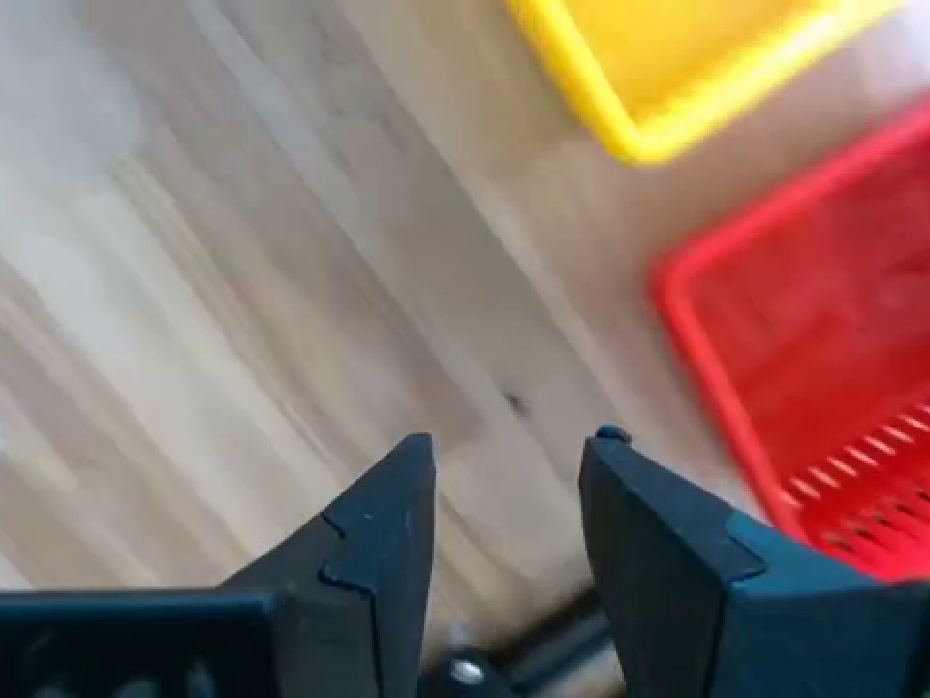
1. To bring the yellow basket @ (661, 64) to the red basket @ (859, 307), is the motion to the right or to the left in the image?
Right.
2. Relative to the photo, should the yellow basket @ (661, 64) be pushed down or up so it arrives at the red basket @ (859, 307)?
Down.
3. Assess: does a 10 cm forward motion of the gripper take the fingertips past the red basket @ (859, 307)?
Nope.
